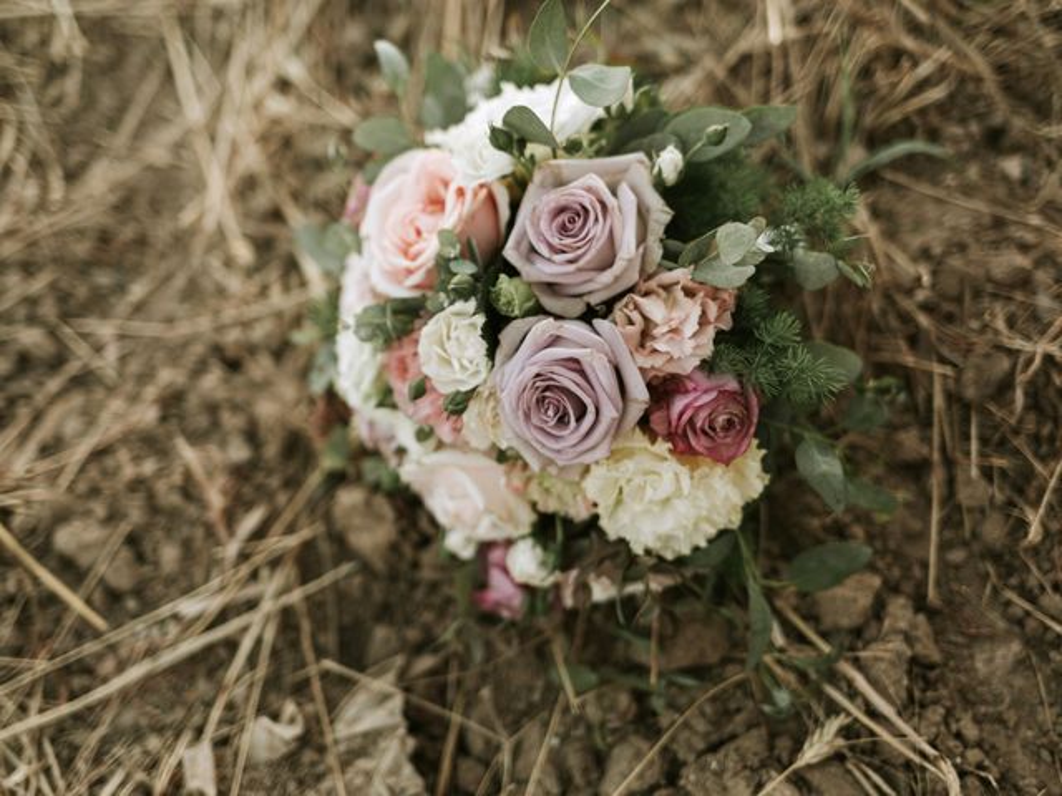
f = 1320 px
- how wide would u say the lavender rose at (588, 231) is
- about 2.6 inches
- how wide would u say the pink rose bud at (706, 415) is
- about 1.6 inches
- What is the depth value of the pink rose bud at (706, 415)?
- about 20.2 inches
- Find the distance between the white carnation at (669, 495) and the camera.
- about 20.7 inches
